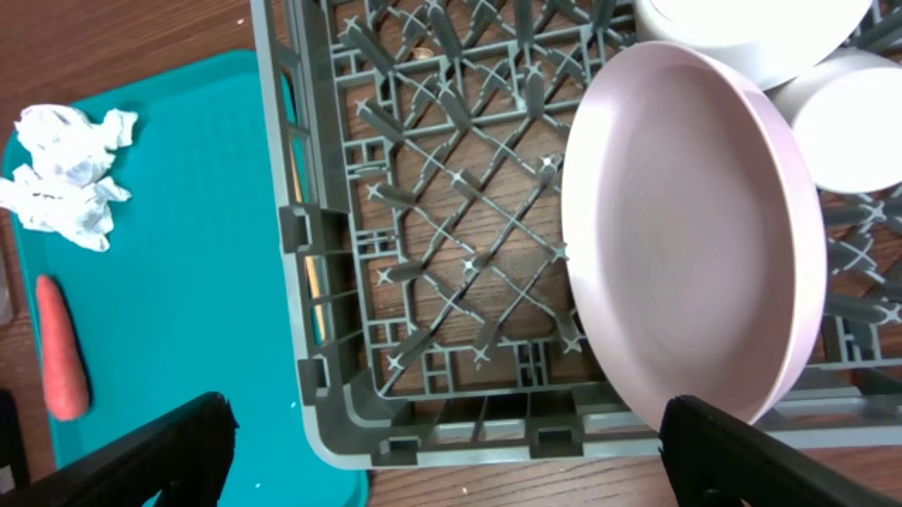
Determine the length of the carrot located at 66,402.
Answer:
Looks like 0.132 meters.
